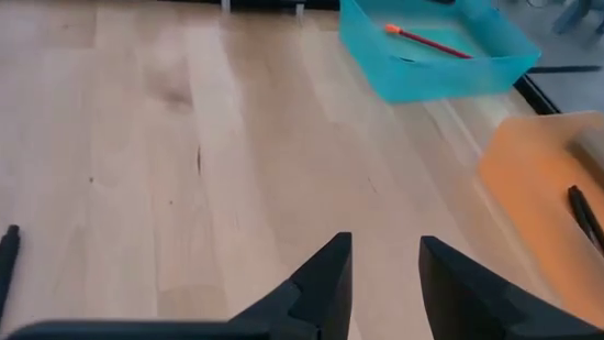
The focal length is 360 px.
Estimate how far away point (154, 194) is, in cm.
31.2
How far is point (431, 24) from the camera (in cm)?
61.0
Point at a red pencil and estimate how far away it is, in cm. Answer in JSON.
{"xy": [392, 29], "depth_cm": 56.4}
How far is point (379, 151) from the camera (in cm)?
41.2
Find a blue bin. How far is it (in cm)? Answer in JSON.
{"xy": [412, 72], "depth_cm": 43.4}
